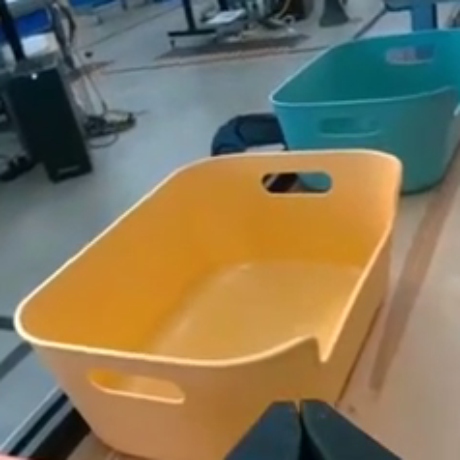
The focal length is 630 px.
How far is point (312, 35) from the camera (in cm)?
493.5
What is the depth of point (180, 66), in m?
5.129
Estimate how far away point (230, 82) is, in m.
4.493
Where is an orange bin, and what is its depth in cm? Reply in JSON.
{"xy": [225, 298], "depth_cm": 40.2}
